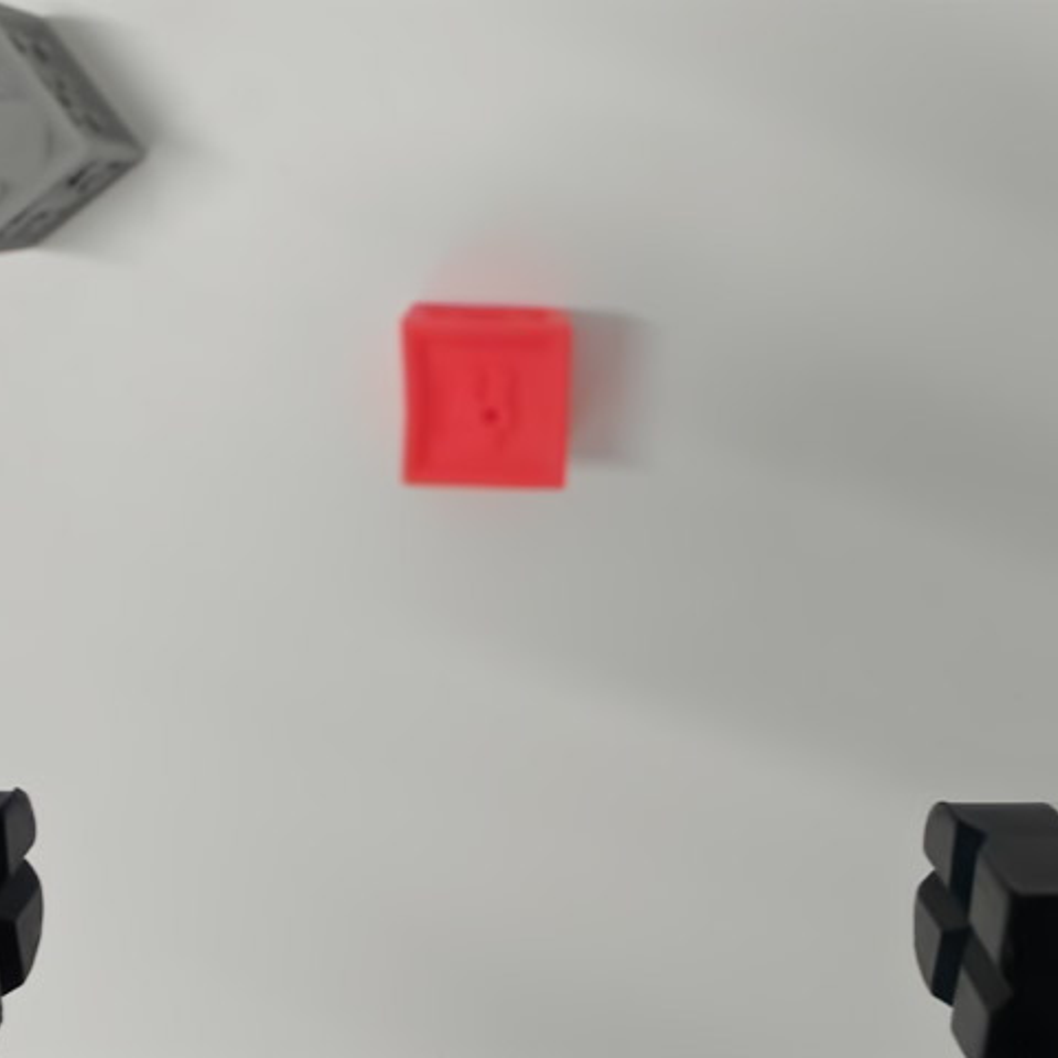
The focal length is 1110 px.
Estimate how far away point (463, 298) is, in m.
0.393
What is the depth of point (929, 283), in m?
0.393
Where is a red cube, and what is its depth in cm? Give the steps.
Position in the image: (488, 369)
Endpoints: (408, 393), (569, 399)
Size in pixels = √((569 − 408)² + (399 − 393)²) = 161 px
Real size ≈ 5.2 cm
Distance = focal length × real size ÷ size in pixels = 1110 × 5.2 ÷ 161 = 35.9 cm
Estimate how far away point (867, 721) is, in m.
0.441
